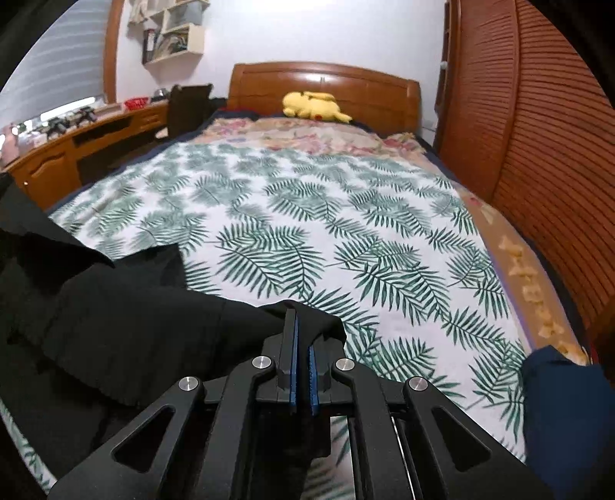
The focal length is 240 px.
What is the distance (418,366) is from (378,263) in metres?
0.18

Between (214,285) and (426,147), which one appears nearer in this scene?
(214,285)

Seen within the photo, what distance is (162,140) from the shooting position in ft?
4.34

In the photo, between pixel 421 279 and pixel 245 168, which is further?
pixel 245 168

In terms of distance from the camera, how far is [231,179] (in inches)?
24.15

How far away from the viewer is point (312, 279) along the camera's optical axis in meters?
0.33

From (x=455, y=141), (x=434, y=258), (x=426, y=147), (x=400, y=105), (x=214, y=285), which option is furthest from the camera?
(x=400, y=105)

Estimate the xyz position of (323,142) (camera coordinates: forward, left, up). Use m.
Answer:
(1.115, -0.117, 0.580)

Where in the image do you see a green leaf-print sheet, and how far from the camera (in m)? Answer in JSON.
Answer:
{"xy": [327, 231], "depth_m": 0.433}

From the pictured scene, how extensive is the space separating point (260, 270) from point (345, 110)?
1553 mm

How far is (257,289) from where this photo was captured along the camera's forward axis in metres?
0.31

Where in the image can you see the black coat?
(127,331)

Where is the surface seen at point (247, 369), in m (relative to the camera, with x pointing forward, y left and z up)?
(0.074, 0.018, -0.040)

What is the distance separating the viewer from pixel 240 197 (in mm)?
522

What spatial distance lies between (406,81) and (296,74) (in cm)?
81.8

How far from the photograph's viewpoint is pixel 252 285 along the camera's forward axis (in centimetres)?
31.8

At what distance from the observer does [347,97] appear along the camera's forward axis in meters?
1.39

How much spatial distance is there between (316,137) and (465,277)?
3.618 feet

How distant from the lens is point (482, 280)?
0.32 m
